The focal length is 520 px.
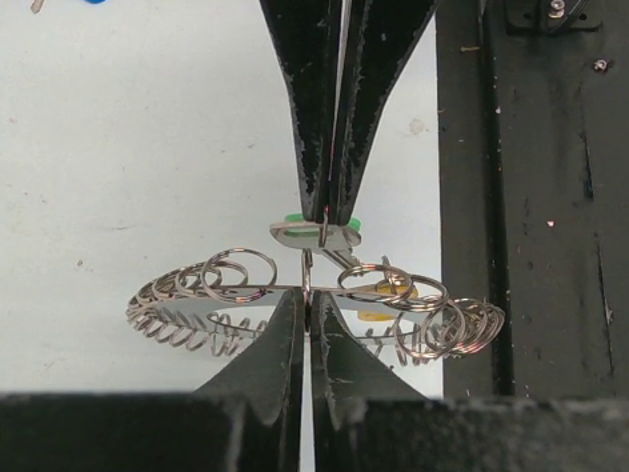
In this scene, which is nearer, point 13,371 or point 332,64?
point 332,64

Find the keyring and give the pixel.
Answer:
[203, 290]

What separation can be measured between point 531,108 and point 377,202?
13.3 cm

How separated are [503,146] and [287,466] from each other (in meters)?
0.361

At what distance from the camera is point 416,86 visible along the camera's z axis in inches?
15.62

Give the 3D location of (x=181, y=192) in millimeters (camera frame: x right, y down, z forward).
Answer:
(-95, -31, 374)

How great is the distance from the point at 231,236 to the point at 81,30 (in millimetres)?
223

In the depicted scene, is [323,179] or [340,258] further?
[340,258]

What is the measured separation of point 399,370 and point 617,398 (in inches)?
5.24

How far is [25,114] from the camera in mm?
400

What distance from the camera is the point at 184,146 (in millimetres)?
385

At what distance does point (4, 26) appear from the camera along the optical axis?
0.428m

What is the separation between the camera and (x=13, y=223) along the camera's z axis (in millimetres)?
372

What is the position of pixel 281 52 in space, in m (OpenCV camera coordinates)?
(-0.006, -0.034, 0.098)

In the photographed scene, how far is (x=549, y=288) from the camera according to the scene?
1.110 feet

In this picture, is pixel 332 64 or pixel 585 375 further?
pixel 585 375

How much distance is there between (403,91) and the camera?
15.56 inches

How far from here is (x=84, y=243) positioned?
365 mm
